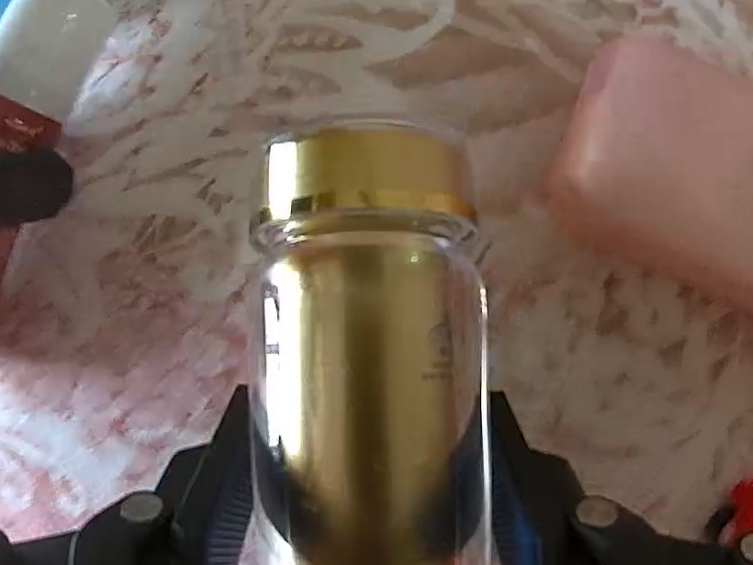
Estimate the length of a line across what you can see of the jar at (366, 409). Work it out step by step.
Physical size ≈ 4.3 cm
Edges: (250, 416), (493, 402)
Size in pixels = sqrt((493 - 250)^2 + (416 - 402)^2) = 243 px
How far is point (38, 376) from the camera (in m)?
0.122
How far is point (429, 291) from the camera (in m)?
0.091
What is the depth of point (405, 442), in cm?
8.7
